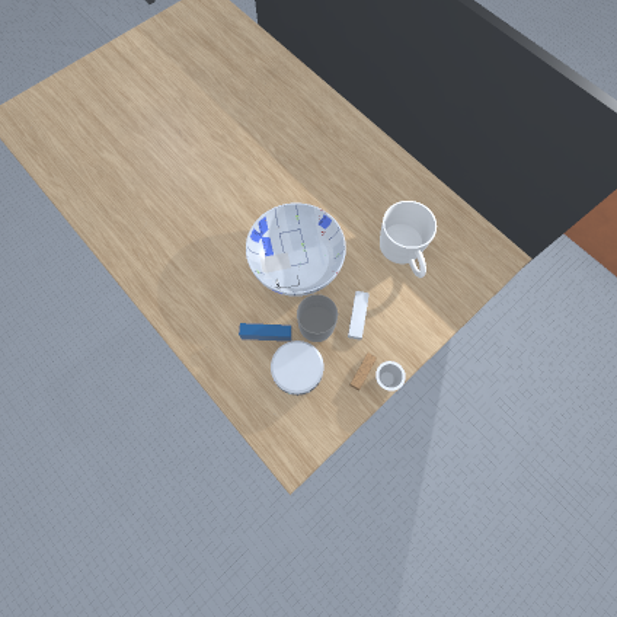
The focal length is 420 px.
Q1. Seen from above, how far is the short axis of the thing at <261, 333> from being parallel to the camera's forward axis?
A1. 2 deg.

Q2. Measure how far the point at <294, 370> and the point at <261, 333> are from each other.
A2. 82 millimetres.

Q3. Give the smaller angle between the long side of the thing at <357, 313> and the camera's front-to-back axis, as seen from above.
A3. 12 deg.

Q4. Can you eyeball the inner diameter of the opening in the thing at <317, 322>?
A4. 63 millimetres.

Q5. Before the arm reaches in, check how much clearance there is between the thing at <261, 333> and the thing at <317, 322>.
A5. 11 millimetres.

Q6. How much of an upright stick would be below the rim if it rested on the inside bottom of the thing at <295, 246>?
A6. 48 millimetres.

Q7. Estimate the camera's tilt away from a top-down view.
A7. 18 deg.

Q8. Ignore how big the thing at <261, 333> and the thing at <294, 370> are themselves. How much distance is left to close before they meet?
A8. 7 millimetres.

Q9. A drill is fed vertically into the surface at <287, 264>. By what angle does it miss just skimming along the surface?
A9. 90 deg.

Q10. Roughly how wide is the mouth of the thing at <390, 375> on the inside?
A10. 38 millimetres.

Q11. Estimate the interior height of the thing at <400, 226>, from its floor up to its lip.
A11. 67 millimetres.

